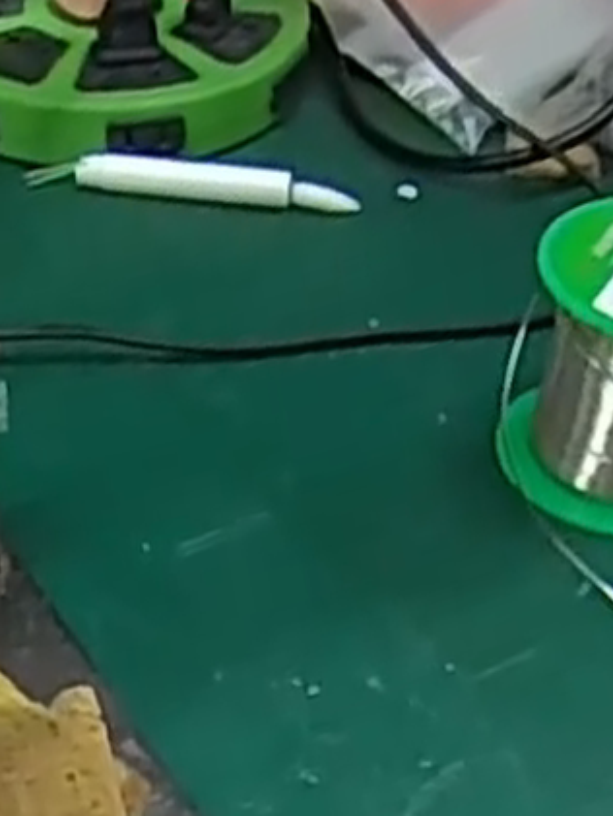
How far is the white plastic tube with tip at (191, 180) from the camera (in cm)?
52.8
